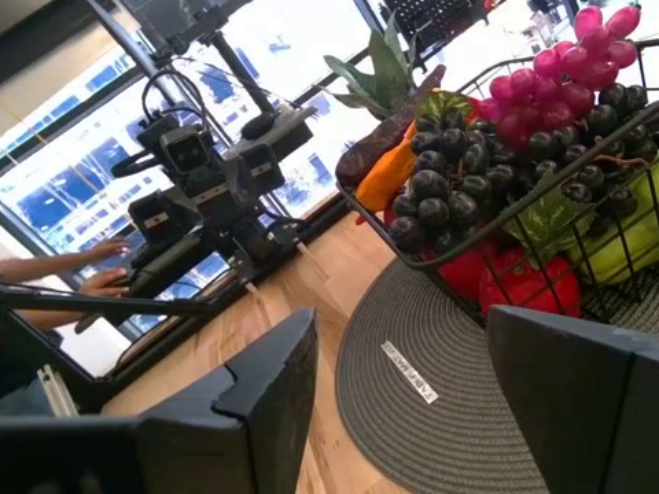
1. In this image, is pixel (293, 427) over 5 cm away from the camera?
a: Yes b: No
a
2. Estimate how far from the lens pixel (422, 59) is.
a: 100.8 cm b: 153.4 cm c: 233.6 cm d: 355.6 cm
c
3. Which of pixel (294, 242) and pixel (166, 115) is the camera farther from?
a: pixel (166, 115) b: pixel (294, 242)
b
